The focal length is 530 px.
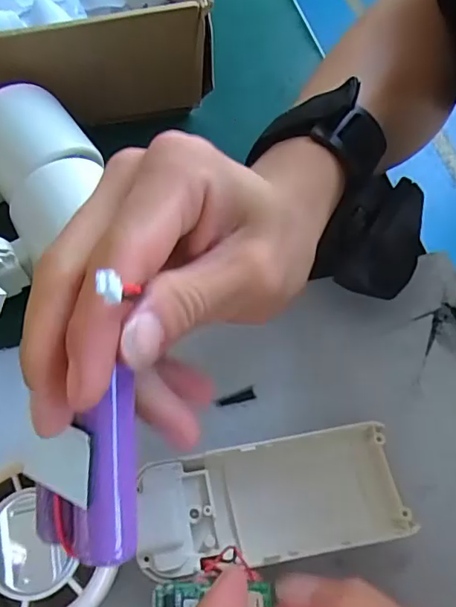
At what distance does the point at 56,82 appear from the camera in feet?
0.92

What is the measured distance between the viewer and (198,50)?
11.37 inches

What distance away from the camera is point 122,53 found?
27.7cm

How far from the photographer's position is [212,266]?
0.16 metres

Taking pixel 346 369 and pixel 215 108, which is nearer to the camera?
pixel 346 369

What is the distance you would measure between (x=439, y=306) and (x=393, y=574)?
0.13 m

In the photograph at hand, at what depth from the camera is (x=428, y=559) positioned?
0.23 meters

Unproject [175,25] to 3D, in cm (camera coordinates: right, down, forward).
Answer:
(-2.9, -14.7, 27.0)

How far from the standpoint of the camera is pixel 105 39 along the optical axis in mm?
265

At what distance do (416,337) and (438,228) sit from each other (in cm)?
102.9

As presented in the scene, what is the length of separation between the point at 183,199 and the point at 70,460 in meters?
0.08

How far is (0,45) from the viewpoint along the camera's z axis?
25.0 centimetres

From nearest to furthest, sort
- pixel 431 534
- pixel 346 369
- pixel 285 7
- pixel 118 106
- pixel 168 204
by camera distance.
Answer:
pixel 168 204 → pixel 431 534 → pixel 346 369 → pixel 118 106 → pixel 285 7

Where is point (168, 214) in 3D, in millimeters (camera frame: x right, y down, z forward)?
(-17, -24, 141)

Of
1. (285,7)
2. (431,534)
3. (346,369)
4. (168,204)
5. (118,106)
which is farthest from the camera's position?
(285,7)

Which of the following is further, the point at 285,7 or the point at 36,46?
the point at 285,7

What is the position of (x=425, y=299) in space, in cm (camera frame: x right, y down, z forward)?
(10.1, -0.3, 28.6)

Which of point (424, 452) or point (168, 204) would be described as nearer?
point (168, 204)

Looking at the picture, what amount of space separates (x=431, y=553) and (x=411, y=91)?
22.0 centimetres

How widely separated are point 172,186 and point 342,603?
12.9cm

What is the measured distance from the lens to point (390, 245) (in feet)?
0.82

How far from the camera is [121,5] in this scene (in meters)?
0.33
